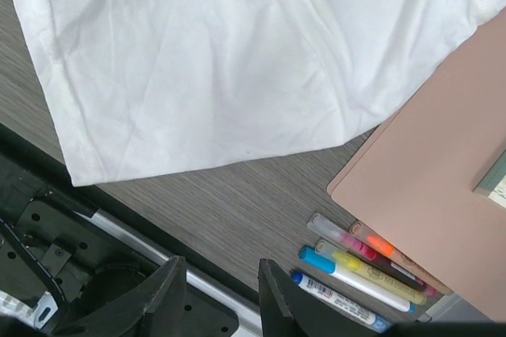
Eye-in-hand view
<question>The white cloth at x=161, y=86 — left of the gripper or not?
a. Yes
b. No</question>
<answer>a</answer>
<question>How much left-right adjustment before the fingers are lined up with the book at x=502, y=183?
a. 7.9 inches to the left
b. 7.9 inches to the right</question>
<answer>b</answer>
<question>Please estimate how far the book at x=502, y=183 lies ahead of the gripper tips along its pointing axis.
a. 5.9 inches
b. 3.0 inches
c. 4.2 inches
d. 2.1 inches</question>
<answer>c</answer>
